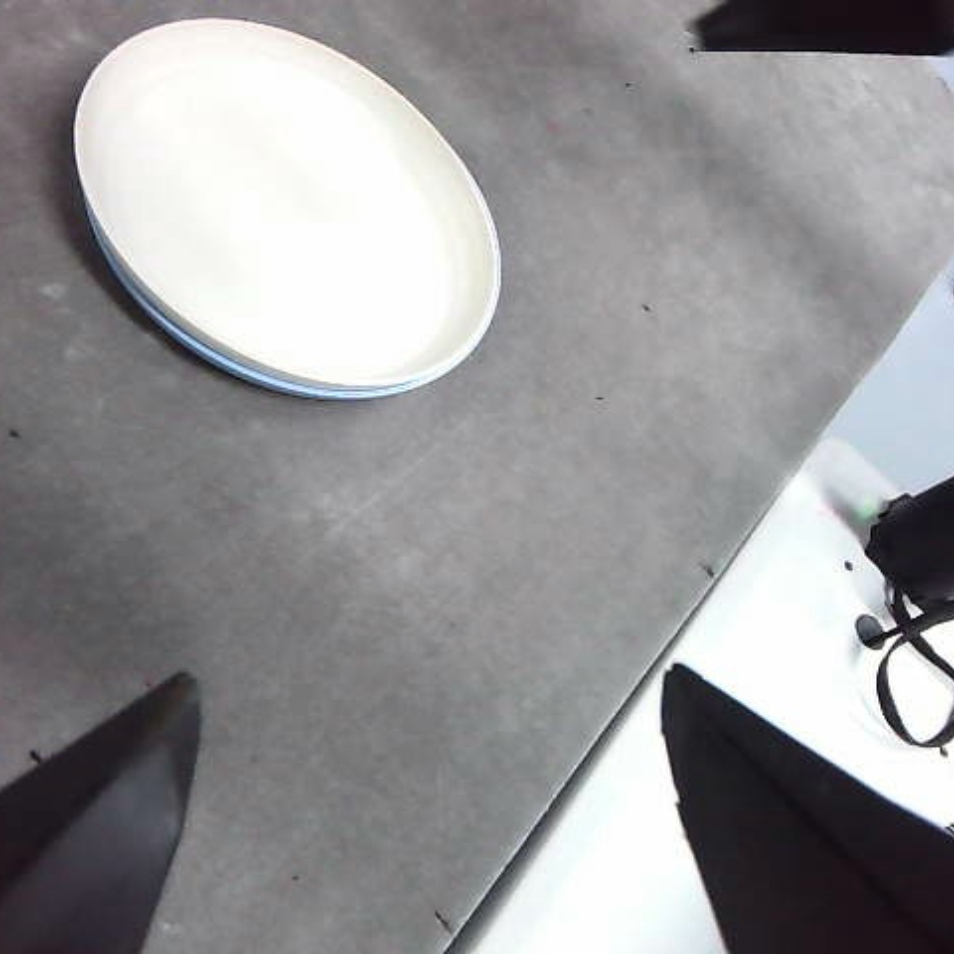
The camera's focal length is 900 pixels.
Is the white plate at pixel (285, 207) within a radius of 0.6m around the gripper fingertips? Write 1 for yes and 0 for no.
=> 1
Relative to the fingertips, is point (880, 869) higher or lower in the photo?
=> lower
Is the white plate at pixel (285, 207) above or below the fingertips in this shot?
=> above
